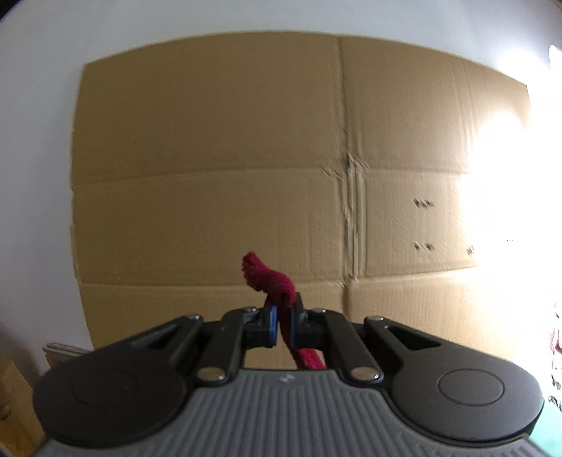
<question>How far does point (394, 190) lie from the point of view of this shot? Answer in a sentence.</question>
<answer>It's 0.382 metres away.</answer>
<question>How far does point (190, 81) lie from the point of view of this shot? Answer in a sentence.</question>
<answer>It's 0.343 metres away.</answer>
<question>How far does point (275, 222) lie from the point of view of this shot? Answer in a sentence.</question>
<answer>It's 0.379 metres away.</answer>
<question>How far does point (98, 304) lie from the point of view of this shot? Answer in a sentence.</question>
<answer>It's 0.362 metres away.</answer>
